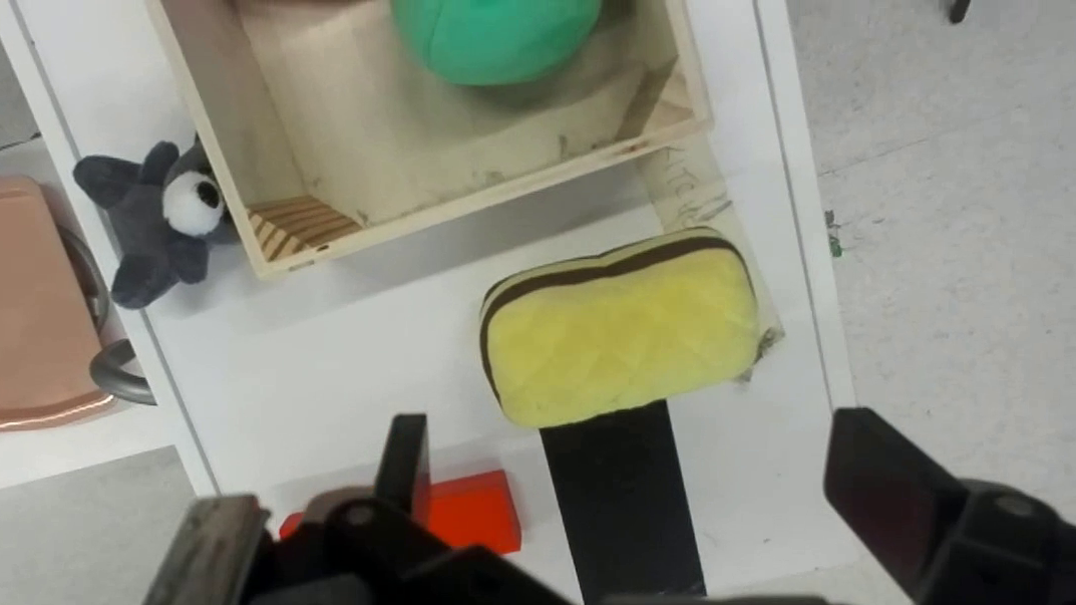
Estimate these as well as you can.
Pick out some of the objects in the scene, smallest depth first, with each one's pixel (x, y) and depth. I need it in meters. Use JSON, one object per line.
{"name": "yellow plush toy", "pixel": [636, 325], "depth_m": 0.220}
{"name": "gray stuffed animal", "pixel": [165, 212], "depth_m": 0.234}
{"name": "wooden box", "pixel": [323, 134], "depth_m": 0.260}

